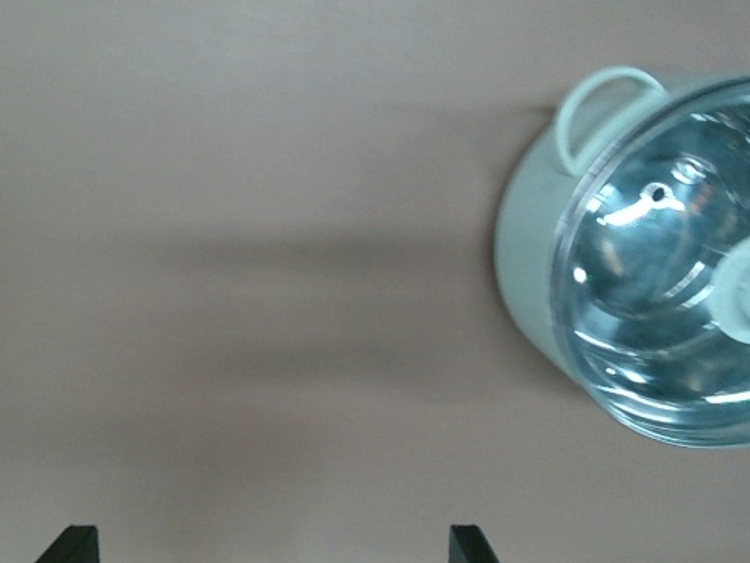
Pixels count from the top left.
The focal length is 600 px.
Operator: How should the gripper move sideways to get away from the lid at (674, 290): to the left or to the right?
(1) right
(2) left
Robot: 2
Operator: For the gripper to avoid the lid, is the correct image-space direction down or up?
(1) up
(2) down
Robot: 2
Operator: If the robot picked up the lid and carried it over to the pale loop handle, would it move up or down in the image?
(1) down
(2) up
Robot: 2
